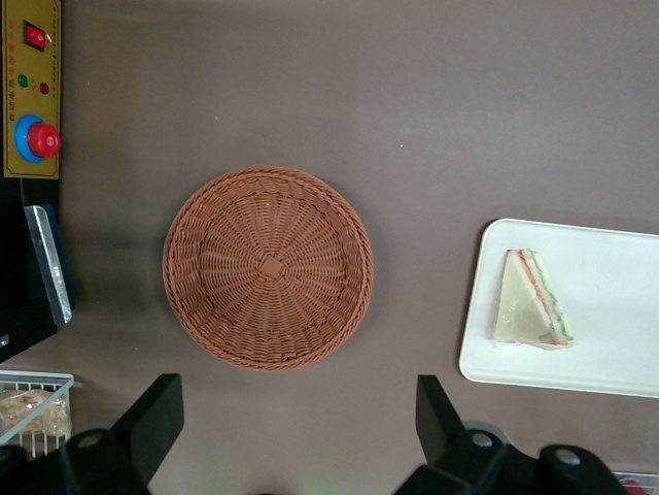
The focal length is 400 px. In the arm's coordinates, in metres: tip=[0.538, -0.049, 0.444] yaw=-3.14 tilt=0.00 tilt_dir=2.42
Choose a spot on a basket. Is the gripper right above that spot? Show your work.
Basket: pixel (269, 257)
Spot straight below the gripper: (321, 239)
Error right in the picture ~ -0.077 m
Error up in the picture ~ -0.026 m
Picture right, in the arm's axes = (cos(yaw), sin(yaw)) = (cos(-3.14), sin(-3.14)) = (-1.000, -0.002)
Picture up, in the arm's axes = (-sin(yaw), cos(yaw)) = (0.002, -1.000)
Move = error right * picture right + error up * picture up = -0.077 * (-1.000, -0.002) + (-0.026) * (0.002, -1.000) = (0.077, 0.026) m
Goal = tip + move = (0.538, -0.049) + (0.077, 0.026) = (0.615, -0.023) m
Length of the move = sqrt(0.077**2 + 0.026**2) = 0.081 m
Lined up (within 0.02 m)? 0.081 >= 0.02, so no
